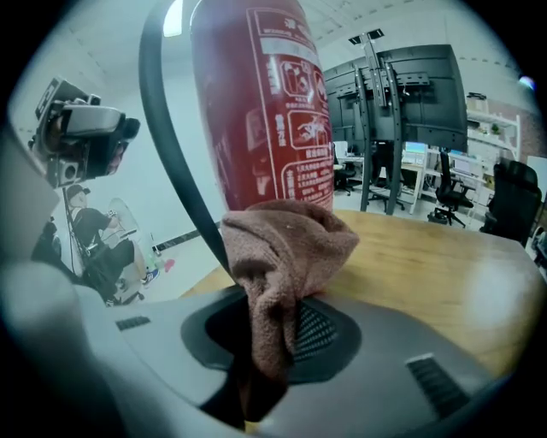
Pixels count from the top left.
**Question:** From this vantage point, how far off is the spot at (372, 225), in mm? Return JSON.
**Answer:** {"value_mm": 298}

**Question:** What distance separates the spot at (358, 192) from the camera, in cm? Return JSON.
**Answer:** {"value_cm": 250.6}

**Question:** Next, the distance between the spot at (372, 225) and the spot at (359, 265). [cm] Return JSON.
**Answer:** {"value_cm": 15.8}

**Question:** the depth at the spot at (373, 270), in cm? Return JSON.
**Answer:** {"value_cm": 18.7}

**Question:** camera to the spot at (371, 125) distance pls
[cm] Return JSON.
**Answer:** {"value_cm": 64.9}

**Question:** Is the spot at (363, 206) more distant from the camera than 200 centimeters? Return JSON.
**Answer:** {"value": false}

